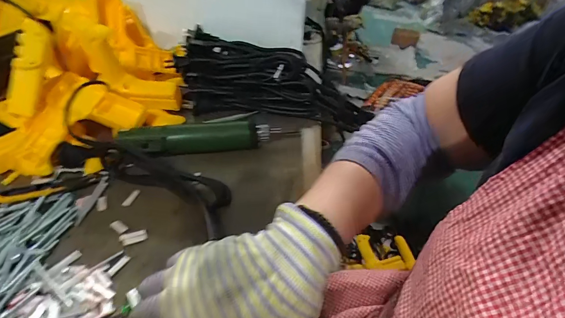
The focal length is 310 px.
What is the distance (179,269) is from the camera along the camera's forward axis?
227 millimetres

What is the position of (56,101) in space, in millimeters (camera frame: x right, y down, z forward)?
(-305, -78, 413)

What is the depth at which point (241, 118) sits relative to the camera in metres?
0.50

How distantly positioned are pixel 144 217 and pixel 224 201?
0.09 meters

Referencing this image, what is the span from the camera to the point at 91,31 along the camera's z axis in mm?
380

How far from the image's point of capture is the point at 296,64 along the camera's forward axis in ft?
1.81

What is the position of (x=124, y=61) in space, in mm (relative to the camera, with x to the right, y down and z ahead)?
(-260, -160, 503)

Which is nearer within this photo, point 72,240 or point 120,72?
point 72,240

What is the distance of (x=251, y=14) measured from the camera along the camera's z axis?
0.56 m

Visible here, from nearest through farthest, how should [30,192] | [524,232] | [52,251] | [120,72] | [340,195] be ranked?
1. [524,232]
2. [340,195]
3. [52,251]
4. [30,192]
5. [120,72]

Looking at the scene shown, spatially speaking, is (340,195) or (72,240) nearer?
(340,195)

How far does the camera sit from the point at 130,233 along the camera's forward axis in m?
0.33

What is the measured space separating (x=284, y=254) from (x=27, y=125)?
0.39 m

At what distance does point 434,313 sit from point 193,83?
1.583 feet

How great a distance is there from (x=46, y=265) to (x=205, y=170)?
0.613ft

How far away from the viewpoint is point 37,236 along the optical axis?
1.014ft

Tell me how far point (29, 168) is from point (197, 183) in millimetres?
211

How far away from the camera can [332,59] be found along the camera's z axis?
2.63 m

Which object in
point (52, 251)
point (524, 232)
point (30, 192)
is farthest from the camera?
point (30, 192)

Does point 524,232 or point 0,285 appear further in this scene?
point 0,285

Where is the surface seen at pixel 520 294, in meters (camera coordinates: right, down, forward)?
(0.123, 0.070, 0.159)

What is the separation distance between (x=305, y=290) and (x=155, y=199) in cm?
22.9

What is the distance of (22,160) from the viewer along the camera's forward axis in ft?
1.25
